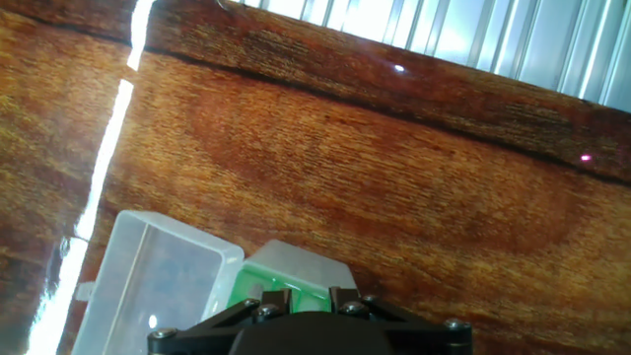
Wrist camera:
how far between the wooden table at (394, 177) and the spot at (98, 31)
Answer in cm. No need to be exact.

Estimated: 31 cm.

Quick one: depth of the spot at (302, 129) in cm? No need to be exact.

Approximately 41 cm.

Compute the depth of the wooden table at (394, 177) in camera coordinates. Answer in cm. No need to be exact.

41 cm from the camera.

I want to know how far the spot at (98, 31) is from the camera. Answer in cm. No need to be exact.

About 42 cm from the camera.

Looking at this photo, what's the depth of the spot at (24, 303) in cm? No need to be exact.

42 cm from the camera.

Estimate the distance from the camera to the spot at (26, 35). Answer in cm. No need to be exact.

Maybe 42 cm.

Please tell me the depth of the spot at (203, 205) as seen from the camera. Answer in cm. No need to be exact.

42 cm or so.

